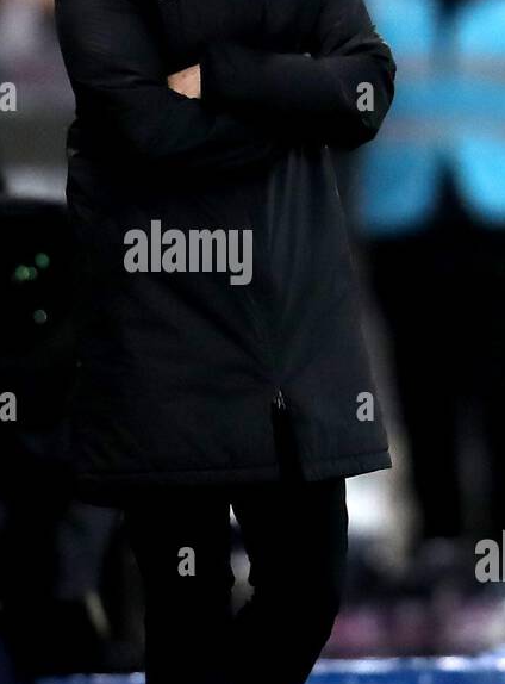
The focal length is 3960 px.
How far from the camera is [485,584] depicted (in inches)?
482

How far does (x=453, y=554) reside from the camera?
40.2ft

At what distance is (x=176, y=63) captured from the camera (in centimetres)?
626

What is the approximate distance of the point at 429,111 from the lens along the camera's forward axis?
12.4 metres

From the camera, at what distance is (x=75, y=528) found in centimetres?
858

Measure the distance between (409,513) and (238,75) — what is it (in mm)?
7282

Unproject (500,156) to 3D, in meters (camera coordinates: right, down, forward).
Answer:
(0.78, -0.58, 12.40)

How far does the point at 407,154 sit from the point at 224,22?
20.4 feet

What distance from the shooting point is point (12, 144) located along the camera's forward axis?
12.8m

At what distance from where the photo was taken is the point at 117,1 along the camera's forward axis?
245 inches

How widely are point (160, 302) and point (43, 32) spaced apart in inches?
301

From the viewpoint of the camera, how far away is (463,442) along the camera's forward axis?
12742 mm

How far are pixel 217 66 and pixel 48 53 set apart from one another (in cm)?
741

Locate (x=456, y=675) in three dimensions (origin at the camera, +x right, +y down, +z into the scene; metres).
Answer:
(0.45, 0.73, 8.66)

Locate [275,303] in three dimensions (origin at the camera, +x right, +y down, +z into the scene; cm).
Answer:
(4, -6, 618)

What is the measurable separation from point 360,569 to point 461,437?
57cm

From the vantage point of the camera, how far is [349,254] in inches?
251

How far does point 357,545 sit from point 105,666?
3.93 m
